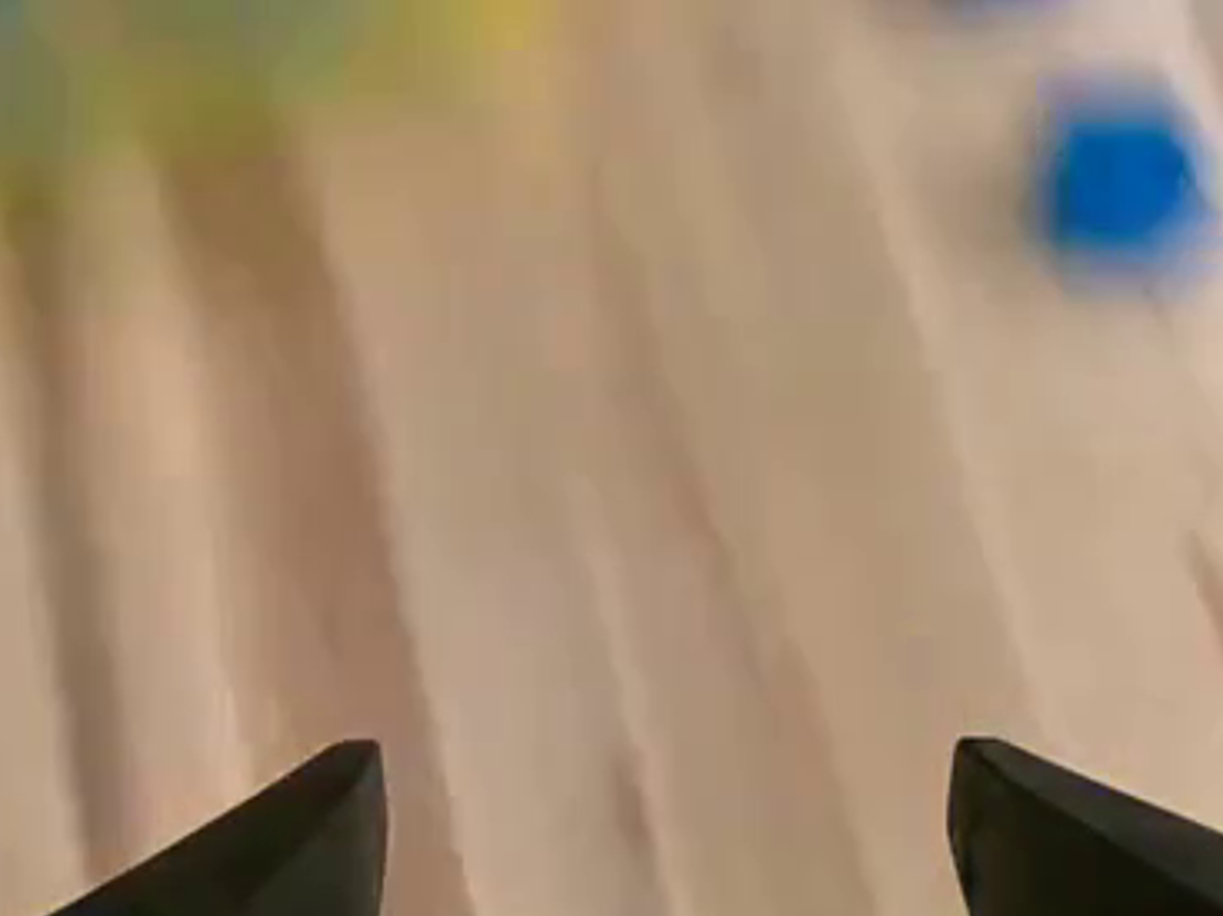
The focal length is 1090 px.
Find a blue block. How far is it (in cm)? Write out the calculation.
Position in the image: (1124, 201)
Endpoints: (1041, 176), (1204, 176)
Span in pixels = 1204 − 1041 = 163 px
Physical span ≈ 3.6 cm
Distance = focal length × physical span / span in pixels = 1090 × 3.6 / 163 = 24.1 cm
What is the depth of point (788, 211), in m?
0.27
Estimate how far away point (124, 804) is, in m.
0.26
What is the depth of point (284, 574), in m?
0.26
